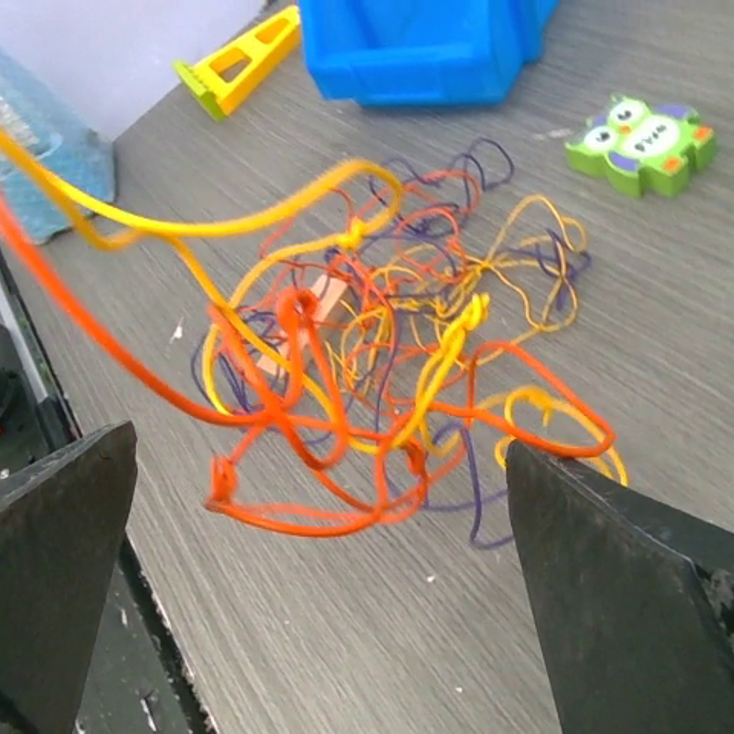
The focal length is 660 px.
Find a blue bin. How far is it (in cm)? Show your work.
Pixel: (396, 52)
Endpoints: (305, 52), (540, 52)
Size in pixels = 540 - 305 = 235 px
Physical size ≈ 17.0 cm
Distance = focal length · physical size / size in pixels = 660 · 17.0 / 235 = 47.7 cm
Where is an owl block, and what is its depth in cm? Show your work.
Pixel: (644, 146)
Endpoints: (610, 181), (684, 106)
Size in pixels = √((684 - 610)² + (181 - 106)²) = 105 px
Physical size ≈ 5.8 cm
Distance = focal length · physical size / size in pixels = 660 · 5.8 / 105 = 36.5 cm
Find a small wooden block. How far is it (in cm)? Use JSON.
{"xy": [329, 289], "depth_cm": 42.4}
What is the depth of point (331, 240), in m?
0.460
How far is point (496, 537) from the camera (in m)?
0.311
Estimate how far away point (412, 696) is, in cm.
29.0
